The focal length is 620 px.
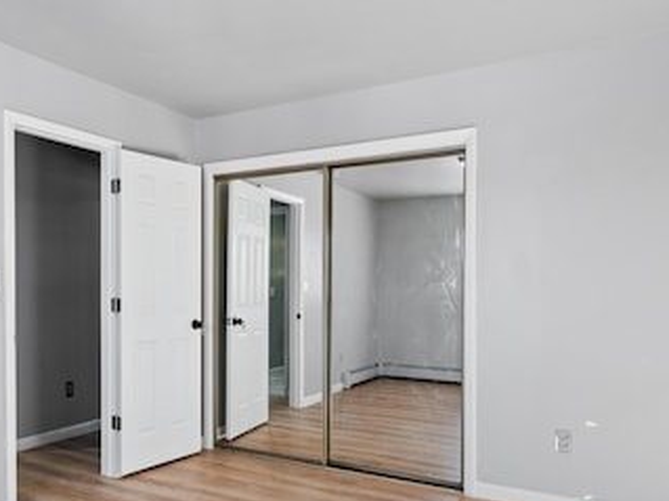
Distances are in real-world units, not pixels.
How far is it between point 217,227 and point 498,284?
2.03 metres

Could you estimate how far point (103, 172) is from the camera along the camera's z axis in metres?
3.81

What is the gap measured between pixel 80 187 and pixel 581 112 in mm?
3613

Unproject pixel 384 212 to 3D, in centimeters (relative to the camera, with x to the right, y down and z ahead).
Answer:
(31, -24, 430)

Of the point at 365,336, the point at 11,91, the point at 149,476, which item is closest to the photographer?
the point at 11,91

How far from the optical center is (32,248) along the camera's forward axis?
4.47m

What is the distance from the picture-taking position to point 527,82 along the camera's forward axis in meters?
3.71

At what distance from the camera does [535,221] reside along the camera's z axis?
12.0 ft

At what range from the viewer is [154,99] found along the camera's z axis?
4.19 meters

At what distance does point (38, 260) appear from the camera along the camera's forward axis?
14.8 ft

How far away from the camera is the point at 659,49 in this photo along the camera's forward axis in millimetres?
3454

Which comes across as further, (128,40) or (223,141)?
(223,141)

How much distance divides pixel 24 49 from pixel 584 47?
2.97 metres

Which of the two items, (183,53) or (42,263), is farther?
(42,263)

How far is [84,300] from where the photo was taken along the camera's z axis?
4.90 metres

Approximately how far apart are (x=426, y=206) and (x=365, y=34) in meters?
1.30

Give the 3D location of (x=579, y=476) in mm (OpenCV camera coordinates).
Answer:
(1271, 1214, 3449)

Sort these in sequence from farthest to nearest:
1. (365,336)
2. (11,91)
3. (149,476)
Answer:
(365,336) → (149,476) → (11,91)

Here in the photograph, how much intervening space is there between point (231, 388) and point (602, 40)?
3.18 metres

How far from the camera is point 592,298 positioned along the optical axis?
3.50 metres

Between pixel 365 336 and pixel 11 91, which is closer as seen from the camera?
pixel 11 91

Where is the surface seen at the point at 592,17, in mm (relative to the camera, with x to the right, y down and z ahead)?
(1172, -1076, 3227)

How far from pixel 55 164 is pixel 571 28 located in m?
3.59
